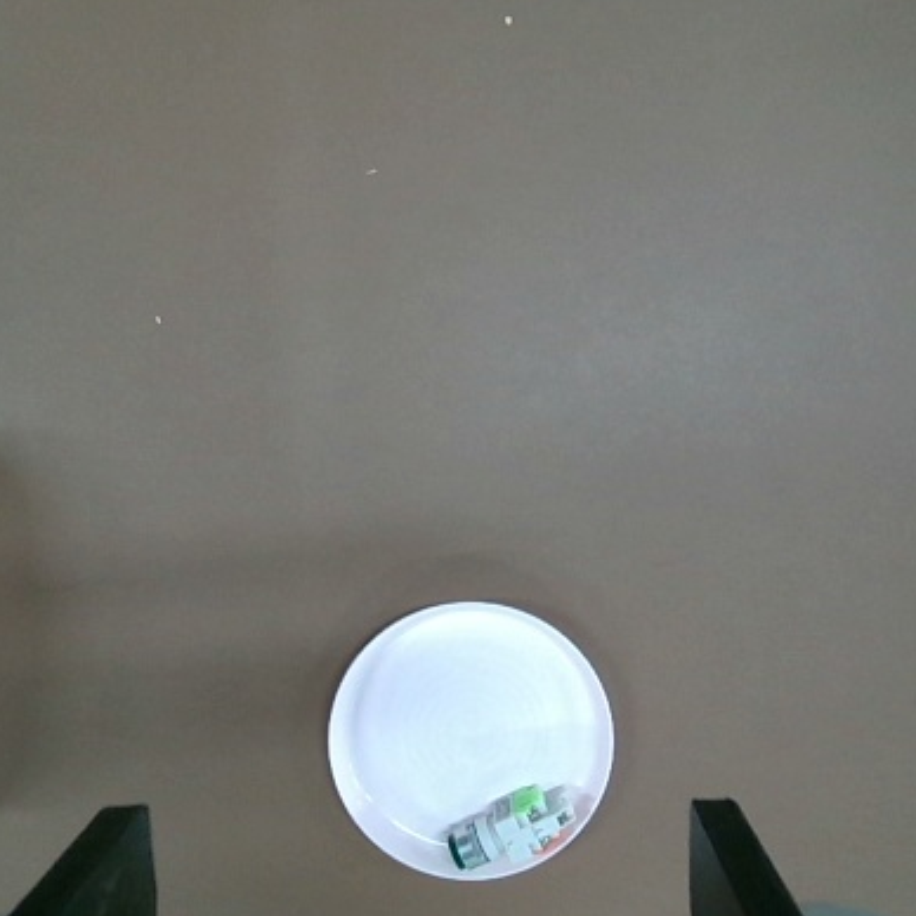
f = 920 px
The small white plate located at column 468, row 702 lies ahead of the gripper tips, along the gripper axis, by 42.6cm.
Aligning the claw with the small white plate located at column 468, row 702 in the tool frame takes 0.6cm to the right and 13.2cm down.
